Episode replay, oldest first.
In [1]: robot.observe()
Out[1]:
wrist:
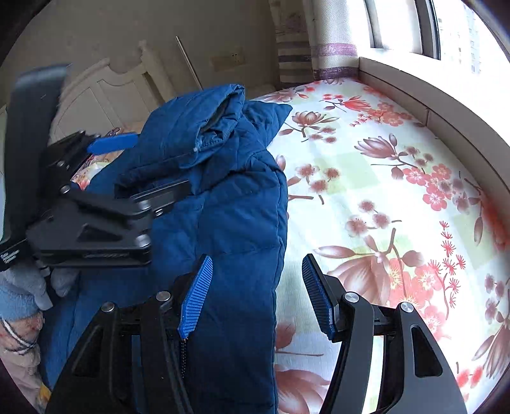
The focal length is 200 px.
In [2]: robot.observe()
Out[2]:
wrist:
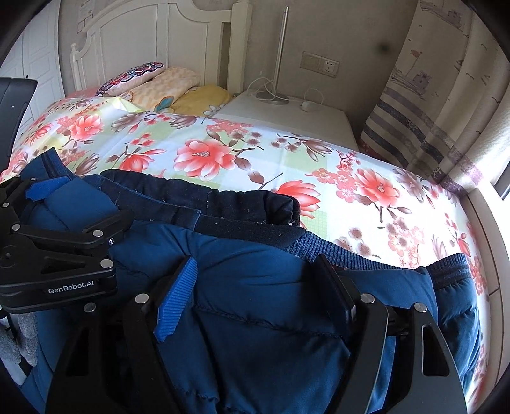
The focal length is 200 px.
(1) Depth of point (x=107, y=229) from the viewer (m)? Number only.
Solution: 0.099
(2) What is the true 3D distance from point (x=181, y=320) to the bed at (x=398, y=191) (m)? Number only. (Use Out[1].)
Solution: 0.199
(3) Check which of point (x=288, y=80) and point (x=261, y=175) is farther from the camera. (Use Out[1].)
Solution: point (x=288, y=80)
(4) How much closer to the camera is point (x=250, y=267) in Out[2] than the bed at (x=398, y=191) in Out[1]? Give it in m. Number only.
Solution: 0.044
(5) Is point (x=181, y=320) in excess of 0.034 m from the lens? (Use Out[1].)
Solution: Yes.
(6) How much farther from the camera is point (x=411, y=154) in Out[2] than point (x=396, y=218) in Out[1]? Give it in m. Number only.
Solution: 0.346
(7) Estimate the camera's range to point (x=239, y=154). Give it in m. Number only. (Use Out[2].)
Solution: 0.236
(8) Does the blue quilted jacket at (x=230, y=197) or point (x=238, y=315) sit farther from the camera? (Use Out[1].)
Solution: blue quilted jacket at (x=230, y=197)
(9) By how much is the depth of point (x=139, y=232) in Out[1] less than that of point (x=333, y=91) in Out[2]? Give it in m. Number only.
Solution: 0.662
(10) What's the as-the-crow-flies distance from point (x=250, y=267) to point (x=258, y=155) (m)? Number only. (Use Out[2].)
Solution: 0.166
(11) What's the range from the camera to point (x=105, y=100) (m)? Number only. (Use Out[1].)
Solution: 0.834
